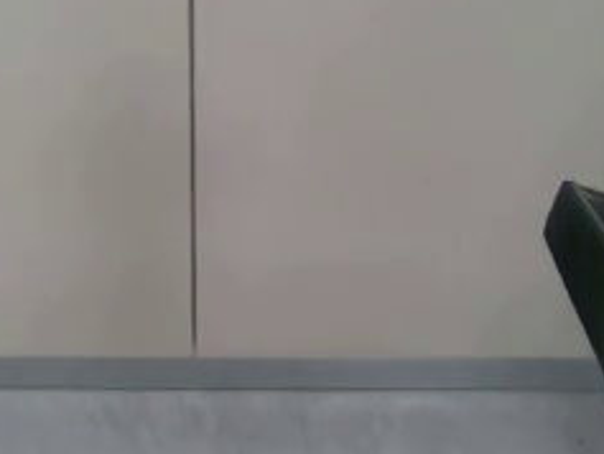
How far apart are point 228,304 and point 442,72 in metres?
0.31

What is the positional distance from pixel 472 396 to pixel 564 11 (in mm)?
491

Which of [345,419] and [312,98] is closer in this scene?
[312,98]

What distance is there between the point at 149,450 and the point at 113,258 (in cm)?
25.1

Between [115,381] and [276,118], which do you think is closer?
[276,118]

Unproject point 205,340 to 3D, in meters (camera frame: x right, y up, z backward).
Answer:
(-0.104, -0.119, -0.858)

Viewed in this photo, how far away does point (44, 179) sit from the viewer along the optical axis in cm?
70.2

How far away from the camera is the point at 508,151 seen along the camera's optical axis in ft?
2.42

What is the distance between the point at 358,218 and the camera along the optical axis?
770 millimetres

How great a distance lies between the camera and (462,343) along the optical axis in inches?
35.38

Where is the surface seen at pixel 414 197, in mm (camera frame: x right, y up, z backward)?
(96, 26, -761)

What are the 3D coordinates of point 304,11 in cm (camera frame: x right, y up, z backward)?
(-0.1, 16.2, -63.2)

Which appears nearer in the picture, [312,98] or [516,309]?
[312,98]

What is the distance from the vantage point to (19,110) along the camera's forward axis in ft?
2.15

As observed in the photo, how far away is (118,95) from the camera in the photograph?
0.66 m

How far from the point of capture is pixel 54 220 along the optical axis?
0.73 meters

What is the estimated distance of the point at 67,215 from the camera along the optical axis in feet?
2.39

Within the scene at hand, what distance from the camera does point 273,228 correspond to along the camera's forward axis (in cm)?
76.6

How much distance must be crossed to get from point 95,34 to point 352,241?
0.31 meters

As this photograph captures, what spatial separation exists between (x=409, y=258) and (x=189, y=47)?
0.30 metres

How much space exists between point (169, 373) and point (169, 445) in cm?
8.3
